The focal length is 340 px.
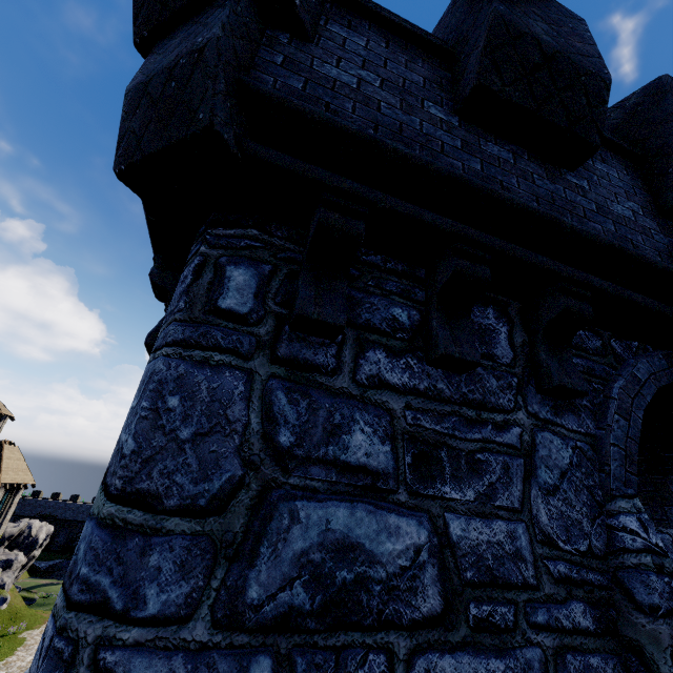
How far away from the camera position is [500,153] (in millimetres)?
2904

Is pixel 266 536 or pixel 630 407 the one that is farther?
pixel 630 407

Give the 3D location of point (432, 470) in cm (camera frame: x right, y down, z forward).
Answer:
(60, 83, 209)

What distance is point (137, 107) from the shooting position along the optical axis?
2.21m

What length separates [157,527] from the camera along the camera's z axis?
1.53 meters

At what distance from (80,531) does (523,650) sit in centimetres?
7758

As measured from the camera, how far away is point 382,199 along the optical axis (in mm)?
2258

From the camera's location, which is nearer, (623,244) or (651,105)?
(623,244)

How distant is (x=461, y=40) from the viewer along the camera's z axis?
10.3 feet

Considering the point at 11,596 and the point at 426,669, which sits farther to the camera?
the point at 11,596

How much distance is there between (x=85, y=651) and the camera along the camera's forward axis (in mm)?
1346

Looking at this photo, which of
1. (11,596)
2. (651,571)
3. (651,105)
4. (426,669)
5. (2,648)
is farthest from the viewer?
(11,596)

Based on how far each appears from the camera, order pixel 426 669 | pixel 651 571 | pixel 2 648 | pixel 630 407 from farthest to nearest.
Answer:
pixel 2 648 → pixel 630 407 → pixel 651 571 → pixel 426 669

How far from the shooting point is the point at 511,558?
2.04 meters

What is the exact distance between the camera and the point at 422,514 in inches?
77.2

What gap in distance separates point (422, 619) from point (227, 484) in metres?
1.23

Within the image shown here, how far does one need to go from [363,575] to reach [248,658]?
609mm

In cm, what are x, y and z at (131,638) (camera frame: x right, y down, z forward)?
(-83, 122, 136)

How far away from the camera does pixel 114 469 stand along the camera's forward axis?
5.65 feet

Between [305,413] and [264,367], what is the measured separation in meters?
0.36

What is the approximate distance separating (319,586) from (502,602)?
1.11 meters

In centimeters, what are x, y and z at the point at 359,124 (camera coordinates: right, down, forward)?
(16, -150, 238)

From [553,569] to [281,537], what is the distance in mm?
1756
